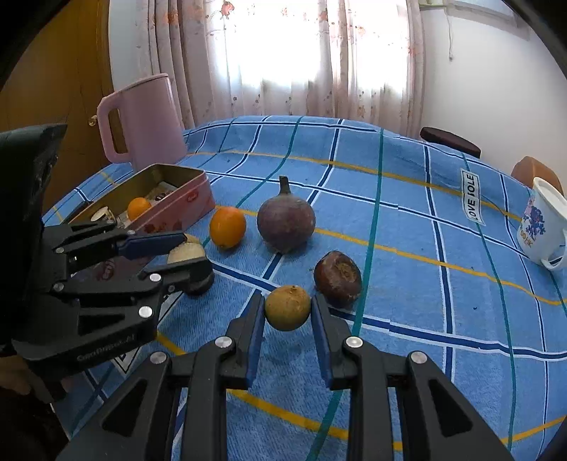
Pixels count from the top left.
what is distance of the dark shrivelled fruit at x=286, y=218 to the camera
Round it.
roughly 0.17 m
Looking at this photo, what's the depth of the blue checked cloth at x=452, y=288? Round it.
roughly 0.15 m
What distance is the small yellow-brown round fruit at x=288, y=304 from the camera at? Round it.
roughly 0.11 m
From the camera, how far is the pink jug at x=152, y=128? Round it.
roughly 0.34 m
